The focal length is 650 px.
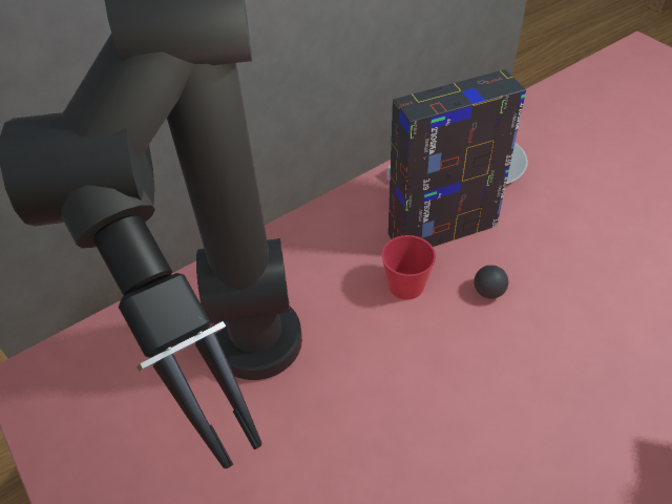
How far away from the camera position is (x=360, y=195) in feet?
4.02

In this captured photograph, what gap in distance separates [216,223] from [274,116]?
32.00 inches

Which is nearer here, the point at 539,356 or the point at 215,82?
the point at 215,82

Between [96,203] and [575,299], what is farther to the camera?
[575,299]

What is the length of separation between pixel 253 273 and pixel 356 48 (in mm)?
884

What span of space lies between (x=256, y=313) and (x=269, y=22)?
28.85 inches

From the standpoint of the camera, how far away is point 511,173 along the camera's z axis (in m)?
1.24

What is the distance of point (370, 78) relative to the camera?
163.2 cm

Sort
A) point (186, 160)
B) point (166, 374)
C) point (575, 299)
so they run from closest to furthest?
point (166, 374), point (186, 160), point (575, 299)

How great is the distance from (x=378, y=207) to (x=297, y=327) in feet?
1.05

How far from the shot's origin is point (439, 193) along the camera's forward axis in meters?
1.04

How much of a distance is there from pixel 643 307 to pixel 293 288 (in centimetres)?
56.1

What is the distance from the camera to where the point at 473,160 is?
1.01 metres

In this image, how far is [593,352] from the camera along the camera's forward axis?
0.98 metres

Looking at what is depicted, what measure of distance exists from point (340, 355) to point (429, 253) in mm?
215

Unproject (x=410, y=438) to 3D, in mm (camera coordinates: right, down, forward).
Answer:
(103, 258, 904)

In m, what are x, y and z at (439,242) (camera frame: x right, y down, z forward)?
(0.179, -0.017, 1.131)

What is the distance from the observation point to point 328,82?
5.100 ft

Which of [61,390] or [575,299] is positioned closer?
[61,390]

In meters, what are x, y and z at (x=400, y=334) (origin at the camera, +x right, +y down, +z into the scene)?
(0.101, 0.129, 1.018)

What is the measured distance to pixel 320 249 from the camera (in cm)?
114.1

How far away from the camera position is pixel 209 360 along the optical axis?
62.2 cm

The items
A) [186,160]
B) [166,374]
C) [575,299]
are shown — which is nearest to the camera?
[166,374]
